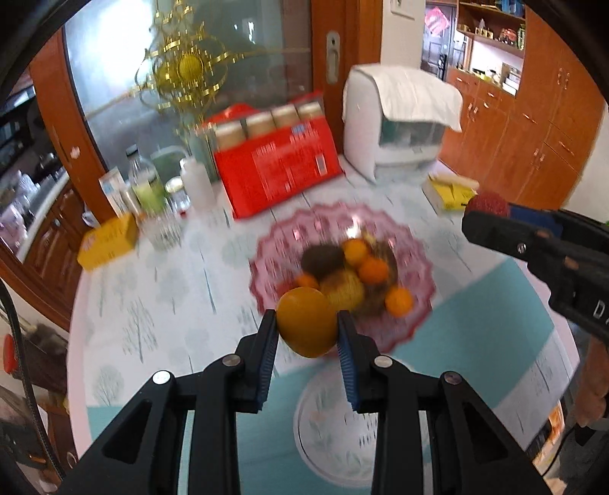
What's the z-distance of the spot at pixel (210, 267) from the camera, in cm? 42.0 centimetres
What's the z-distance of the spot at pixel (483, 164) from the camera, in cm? 140.8 centimetres
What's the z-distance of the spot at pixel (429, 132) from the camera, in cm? 47.6 centimetres
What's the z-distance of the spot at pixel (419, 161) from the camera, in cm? 54.6 centimetres
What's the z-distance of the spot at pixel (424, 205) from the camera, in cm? 51.3 centimetres
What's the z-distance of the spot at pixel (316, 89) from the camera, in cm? 49.3 centimetres
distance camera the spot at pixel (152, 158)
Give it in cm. 43.7 centimetres
